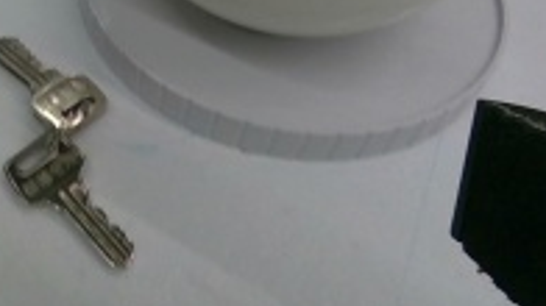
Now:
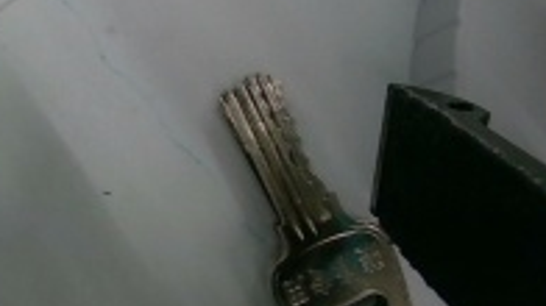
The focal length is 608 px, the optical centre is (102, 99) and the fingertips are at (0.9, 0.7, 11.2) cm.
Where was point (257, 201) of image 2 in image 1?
[19, 87]
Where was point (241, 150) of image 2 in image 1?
[6, 70]
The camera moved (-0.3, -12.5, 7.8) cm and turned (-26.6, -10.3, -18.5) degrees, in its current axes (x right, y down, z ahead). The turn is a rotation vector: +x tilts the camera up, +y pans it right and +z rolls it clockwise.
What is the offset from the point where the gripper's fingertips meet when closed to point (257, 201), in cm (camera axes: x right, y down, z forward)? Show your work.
Same point in image 1: (19, 87)
Lens distortion: small
Without the rotation = (19, 87) rotated by (26.6, 10.3, 18.5) degrees = (185, -226)
Disparity in y = -226 - 201 = -427 px
Pixels from centre = -226 - 99 = -325 px
Depth = (focal length * move down - pixels from centre * move ahead) / disparity = (608 * (-12.5) - (-325) * 7.8) / (-427) = (-7600 - (-2535)) / (-427) = -5065 / (-427) = 11.9 cm
Right of the camera = (x - centre x) * depth / focal length = (257 - 102) * 11.9 / 608 = 3.0 cm
Down from the camera = (y - centre y) * depth / focal length = (201 - 99) * 11.9 / 608 = 2.0 cm
From the fingertips = (right, down, depth) - fingertips = (3.0, 2.0, 11.9) - (0.9, 0.7, 11.2) = (2.1, 1.3, 0.7) cm
Is that point where the fingertips would close? maybe
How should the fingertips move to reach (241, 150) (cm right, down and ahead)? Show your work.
Same point in image 1: (6, 70)
Lens distortion: small
Without the rotation = (6, 70) rotated by (26.6, 10.3, 18.5) degrees = (177, -252)
Disparity in y = -252 - 150 = -402 px
Pixels from centre = -252 - 99 = -351 px
Depth = (focal length * move down - pixels from centre * move ahead) / disparity = (608 * (-12.5) - (-351) * 7.8) / (-402) = (-7600 - (-2737.8)) / (-402) = -4862.2 / (-402) = 12.1 cm
Right of the camera = (x - centre x) * depth / focal length = (241 - 102) * 12.1 / 608 = 2.8 cm
Down from the camera = (y - centre y) * depth / focal length = (150 - 99) * 12.1 / 608 = 1.0 cm
From the fingertips = (right, down, depth) - fingertips = (2.8, 1.0, 12.1) - (0.9, 0.7, 11.2) = (1.9, 0.3, 0.9) cm
Is that point where the fingertips would close? maybe
